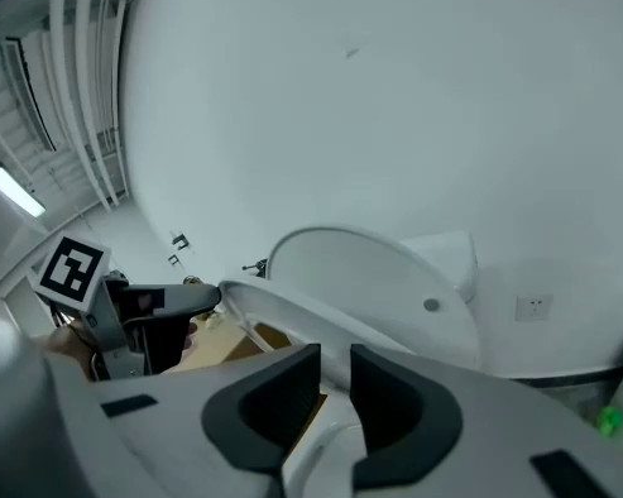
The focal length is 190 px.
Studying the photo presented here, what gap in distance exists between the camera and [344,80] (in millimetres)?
273

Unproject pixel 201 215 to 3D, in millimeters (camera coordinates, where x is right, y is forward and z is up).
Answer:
(-578, 941, 173)

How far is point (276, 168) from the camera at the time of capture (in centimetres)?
48.4

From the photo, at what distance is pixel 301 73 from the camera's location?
0.307 meters

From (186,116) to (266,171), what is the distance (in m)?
0.482

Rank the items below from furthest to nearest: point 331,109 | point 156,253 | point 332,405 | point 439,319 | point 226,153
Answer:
point 156,253
point 226,153
point 332,405
point 331,109
point 439,319

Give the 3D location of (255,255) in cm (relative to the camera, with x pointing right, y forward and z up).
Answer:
(-23.5, 80.0, -2.9)

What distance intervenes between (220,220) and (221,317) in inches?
16.61

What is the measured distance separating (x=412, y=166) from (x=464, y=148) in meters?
0.092

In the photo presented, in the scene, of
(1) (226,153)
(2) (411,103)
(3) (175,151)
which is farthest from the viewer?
(3) (175,151)

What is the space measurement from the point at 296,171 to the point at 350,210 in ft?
0.544

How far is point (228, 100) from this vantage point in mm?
447

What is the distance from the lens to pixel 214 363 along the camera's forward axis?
40.5 centimetres

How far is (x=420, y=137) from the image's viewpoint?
25.8 centimetres

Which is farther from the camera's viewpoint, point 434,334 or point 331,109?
point 331,109

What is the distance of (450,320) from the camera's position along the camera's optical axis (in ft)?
0.477

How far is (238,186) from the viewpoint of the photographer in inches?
24.60

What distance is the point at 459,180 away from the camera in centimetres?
25.5

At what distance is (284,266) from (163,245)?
2.779 m

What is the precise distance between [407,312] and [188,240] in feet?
5.040

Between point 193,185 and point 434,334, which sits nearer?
point 434,334

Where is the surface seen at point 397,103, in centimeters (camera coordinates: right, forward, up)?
(13.5, 24.9, 24.2)

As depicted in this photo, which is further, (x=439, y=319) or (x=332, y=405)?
(x=332, y=405)
